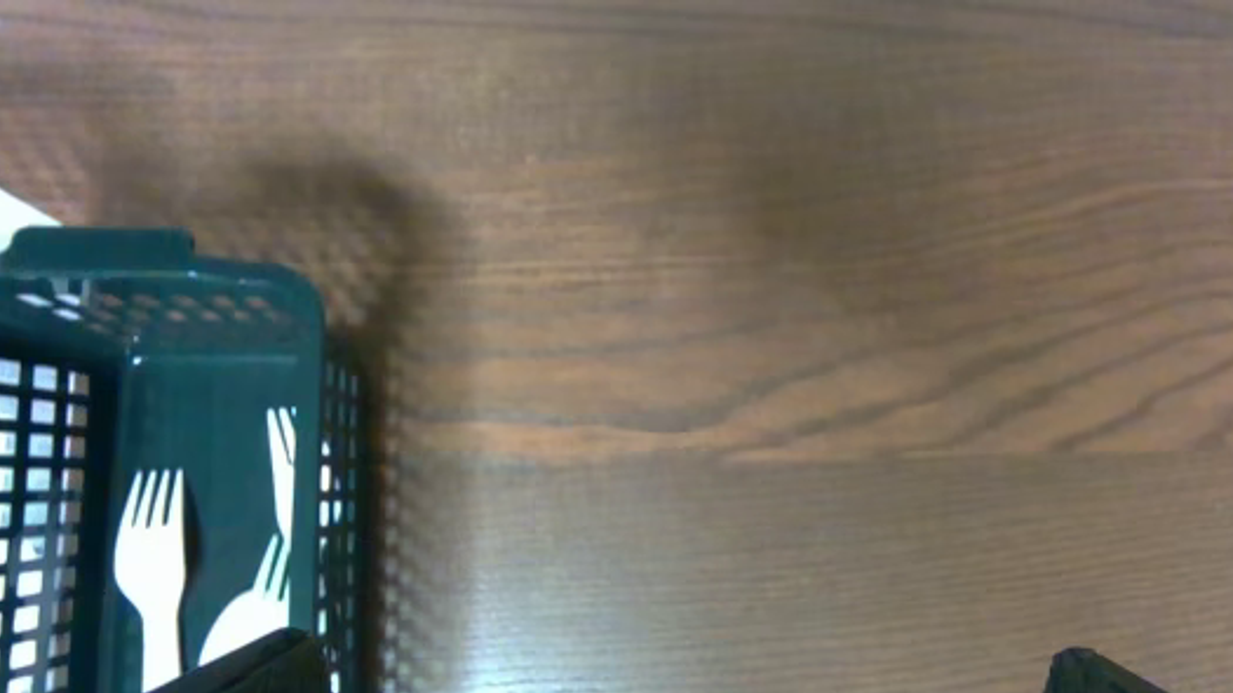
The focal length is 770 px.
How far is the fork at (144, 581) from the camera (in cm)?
29.4
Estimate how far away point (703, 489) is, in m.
0.323
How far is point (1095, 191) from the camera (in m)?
0.344
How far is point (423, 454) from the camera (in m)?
0.318
